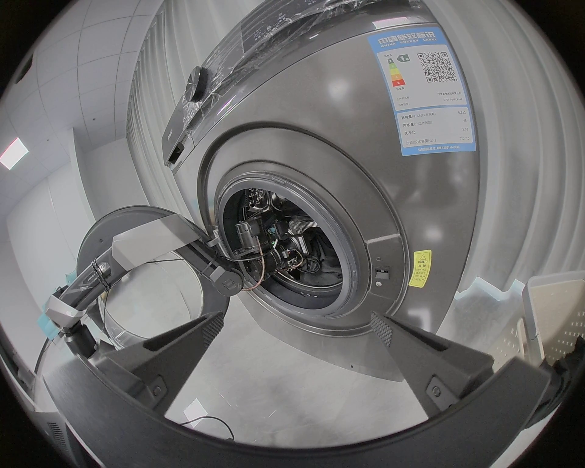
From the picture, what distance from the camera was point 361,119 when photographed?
11.3cm

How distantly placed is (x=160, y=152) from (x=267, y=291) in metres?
1.936

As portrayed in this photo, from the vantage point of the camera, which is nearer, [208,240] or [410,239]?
[410,239]

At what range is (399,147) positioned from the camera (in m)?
0.108

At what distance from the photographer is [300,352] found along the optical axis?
53.1 cm

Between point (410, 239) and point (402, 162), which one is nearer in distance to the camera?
point (402, 162)

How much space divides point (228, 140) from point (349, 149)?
181 millimetres

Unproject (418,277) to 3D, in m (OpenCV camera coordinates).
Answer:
(0.149, 0.052, 0.153)

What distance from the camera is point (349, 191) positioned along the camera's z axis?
16.2cm

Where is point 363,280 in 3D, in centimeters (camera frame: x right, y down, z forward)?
(10.1, 6.7, 21.0)

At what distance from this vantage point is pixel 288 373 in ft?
1.518

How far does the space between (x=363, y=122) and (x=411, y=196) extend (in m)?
0.079

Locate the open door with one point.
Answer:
[121,231]

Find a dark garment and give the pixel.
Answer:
(322, 262)

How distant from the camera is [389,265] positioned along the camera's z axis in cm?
17.6

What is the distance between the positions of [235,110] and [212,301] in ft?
1.494

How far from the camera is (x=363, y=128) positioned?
11.7 cm

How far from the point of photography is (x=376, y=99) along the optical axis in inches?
3.81

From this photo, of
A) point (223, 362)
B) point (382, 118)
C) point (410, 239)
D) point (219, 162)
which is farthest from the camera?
point (223, 362)
